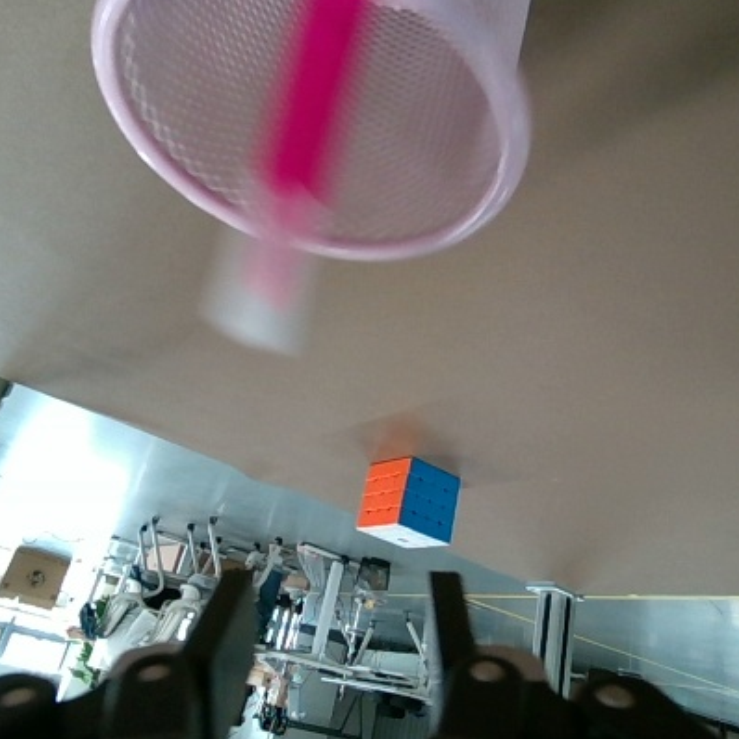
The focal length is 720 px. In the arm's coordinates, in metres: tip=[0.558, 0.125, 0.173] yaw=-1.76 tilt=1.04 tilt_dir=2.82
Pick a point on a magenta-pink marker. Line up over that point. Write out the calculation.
Magenta-pink marker: at (314, 73)
Spot straight below the gripper: (457, 60)
Error right in the image ≈ -0.025 m
Error up in the image ≈ 0.059 m
Image right, in the arm's axes = (cos(yaw), sin(yaw)) = (cos(-1.76), sin(-1.76)) = (-0.188, -0.982)
Image up, in the arm's axes = (-sin(yaw), cos(yaw)) = (0.982, -0.188)
Move = error right × image right + error up × image up = -0.025 × (-0.188, -0.982) + 0.059 × (0.982, -0.188) = (0.063, 0.013) m
Goal = tip + move = (0.558, 0.125) + (0.063, 0.013) = (0.621, 0.138) m
Distance to move = √(0.063² + 0.013²) = 0.064 m
Lined up to begin with (within 0.02 m)? 0.064 ≥ 0.02, so no
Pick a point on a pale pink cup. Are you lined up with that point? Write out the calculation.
Pale pink cup: at (435, 0)
Spot straight below the gripper: (457, 60)
Error right in the image ≈ 0.004 m
Error up in the image ≈ 0.101 m
Image right, in the arm's axes = (cos(yaw), sin(yaw)) = (cos(-1.76), sin(-1.76)) = (-0.188, -0.982)
Image up, in the arm's axes = (-sin(yaw), cos(yaw)) = (0.982, -0.188)
Move = error right × image right + error up × image up = 0.004 × (-0.188, -0.982) + 0.101 × (0.982, -0.188) = (0.098, -0.023) m
Goal = tip + move = (0.558, 0.125) + (0.098, -0.023) = (0.656, 0.102) m
Distance to move = √(0.098² + (-0.023)²) = 0.101 m
Lined up (within 0.02 m)? 0.101 ≥ 0.02, so no
